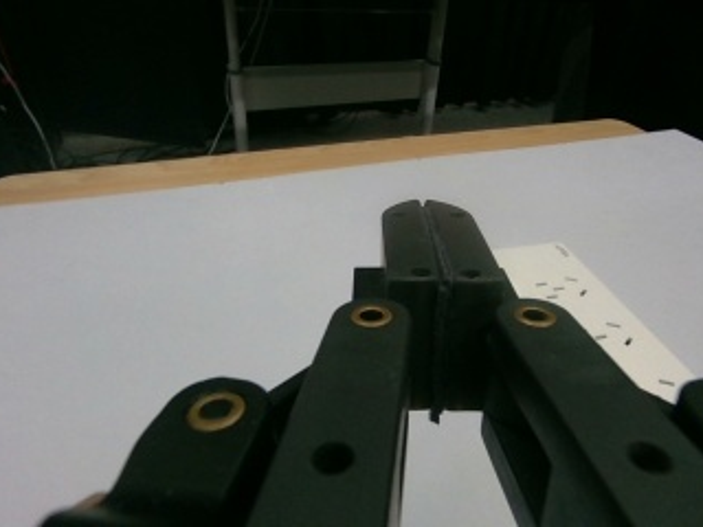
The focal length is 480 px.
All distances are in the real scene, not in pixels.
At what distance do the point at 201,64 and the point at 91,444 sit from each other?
6.161ft

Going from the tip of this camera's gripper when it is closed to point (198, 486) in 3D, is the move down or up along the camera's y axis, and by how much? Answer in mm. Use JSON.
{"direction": "down", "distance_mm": 17}

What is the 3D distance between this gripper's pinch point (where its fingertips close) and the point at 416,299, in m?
0.027

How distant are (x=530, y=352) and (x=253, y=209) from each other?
0.367 metres

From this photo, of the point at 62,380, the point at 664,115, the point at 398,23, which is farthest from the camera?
the point at 398,23

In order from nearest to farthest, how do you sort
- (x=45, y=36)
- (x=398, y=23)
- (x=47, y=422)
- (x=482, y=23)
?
(x=47, y=422)
(x=45, y=36)
(x=398, y=23)
(x=482, y=23)

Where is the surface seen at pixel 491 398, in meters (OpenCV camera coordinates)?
(0.025, 0.024, 0.082)

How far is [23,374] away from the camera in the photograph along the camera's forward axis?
263 mm

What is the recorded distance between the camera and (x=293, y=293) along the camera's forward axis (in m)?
0.325

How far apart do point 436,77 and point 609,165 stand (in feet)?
5.257

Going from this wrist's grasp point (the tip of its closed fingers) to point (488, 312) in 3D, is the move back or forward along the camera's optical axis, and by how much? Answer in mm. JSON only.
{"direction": "back", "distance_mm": 28}

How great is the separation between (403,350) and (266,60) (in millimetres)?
2114

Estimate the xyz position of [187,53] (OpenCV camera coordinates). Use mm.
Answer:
(-608, -785, 1820)

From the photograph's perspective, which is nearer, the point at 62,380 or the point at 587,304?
the point at 62,380

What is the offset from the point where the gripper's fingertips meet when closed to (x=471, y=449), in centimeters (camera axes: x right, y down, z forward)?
(4.0, 8.5, 12.0)

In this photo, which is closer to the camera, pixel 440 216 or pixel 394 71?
pixel 440 216

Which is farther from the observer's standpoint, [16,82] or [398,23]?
[398,23]

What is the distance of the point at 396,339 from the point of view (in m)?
0.072

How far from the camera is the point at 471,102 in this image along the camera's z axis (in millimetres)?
2551

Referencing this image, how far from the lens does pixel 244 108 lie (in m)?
1.839

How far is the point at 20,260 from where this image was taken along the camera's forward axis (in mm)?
345

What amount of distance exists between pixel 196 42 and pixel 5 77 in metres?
0.622

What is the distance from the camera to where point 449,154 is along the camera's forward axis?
0.561 meters

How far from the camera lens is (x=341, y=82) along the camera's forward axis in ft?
6.298

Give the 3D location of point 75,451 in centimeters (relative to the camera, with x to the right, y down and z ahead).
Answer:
(-12.6, 8.6, 22.6)

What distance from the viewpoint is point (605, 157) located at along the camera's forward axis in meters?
0.551

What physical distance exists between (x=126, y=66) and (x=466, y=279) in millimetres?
2078
